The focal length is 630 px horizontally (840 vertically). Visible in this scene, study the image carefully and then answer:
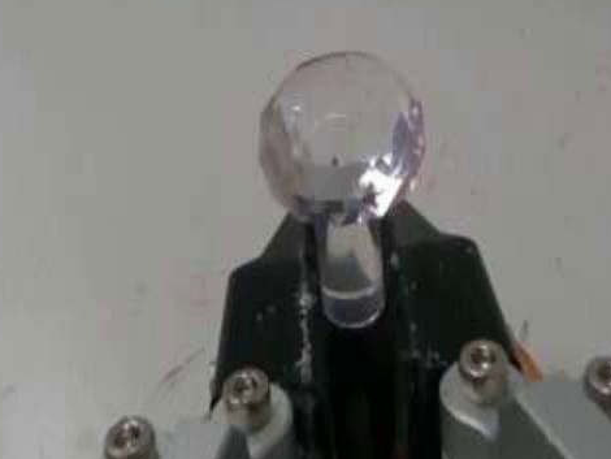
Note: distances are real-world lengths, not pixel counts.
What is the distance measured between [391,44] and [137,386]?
0.180 meters

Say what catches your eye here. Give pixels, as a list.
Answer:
- clear round knob [341, 137]

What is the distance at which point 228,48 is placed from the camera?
0.312m

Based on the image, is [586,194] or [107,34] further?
[107,34]

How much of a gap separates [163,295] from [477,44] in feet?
0.589

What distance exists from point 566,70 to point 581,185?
2.63 inches

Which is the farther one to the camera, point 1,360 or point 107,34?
point 107,34

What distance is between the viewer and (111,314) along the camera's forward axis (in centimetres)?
20.2

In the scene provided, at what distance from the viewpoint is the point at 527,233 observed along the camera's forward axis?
214 mm

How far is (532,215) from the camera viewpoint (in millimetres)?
220

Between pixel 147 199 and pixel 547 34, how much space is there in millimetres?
199

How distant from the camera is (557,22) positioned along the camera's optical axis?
308 millimetres

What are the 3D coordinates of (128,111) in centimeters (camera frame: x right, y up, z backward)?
(-7.8, 4.0, -27.8)

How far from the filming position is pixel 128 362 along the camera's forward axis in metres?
0.189

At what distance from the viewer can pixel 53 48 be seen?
1.058ft

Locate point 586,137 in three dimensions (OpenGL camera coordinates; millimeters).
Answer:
(112, 28, -247)

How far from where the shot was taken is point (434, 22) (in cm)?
31.6
